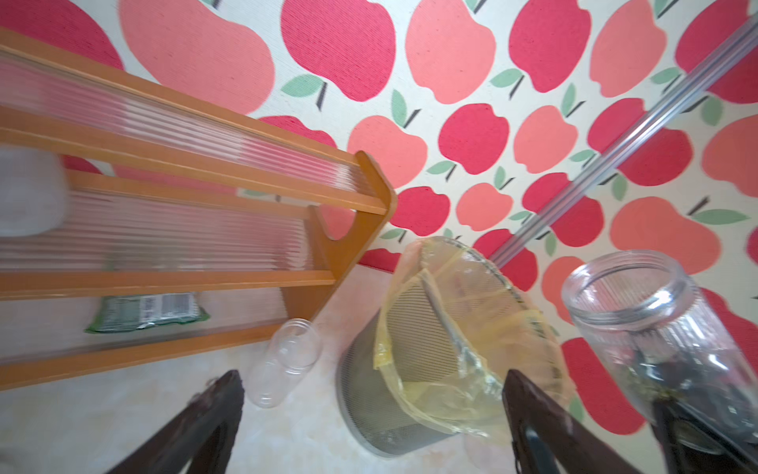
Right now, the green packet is 38 centimeters from the gripper tips.
